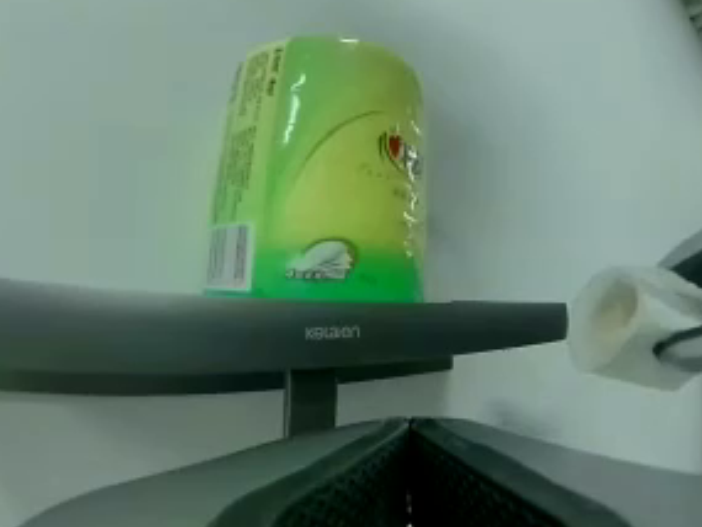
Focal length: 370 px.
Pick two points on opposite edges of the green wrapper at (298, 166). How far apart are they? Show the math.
Real size ≈ 8.0 cm
Edge pixels: (219, 163), (421, 172)
Size in the image = √((421 - 219)² + (172 - 163)²) = 202 px
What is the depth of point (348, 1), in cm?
24.0
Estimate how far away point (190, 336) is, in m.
0.085
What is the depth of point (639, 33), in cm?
70.7
